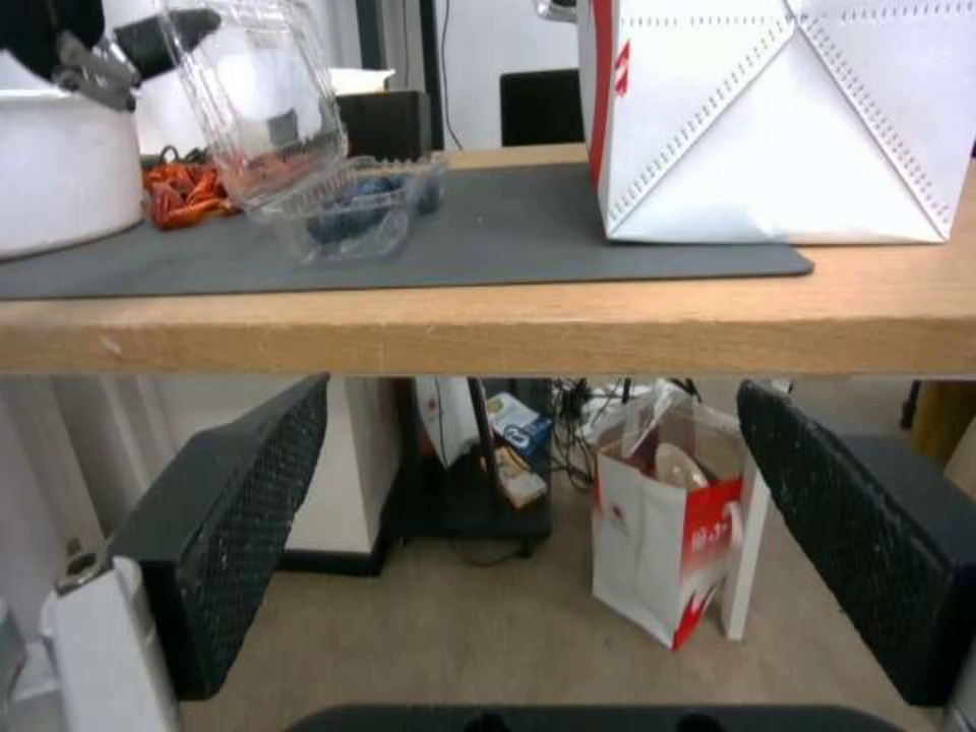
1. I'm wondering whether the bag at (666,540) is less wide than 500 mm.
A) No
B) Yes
B) Yes
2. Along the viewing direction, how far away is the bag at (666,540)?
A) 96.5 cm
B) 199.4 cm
A) 96.5 cm
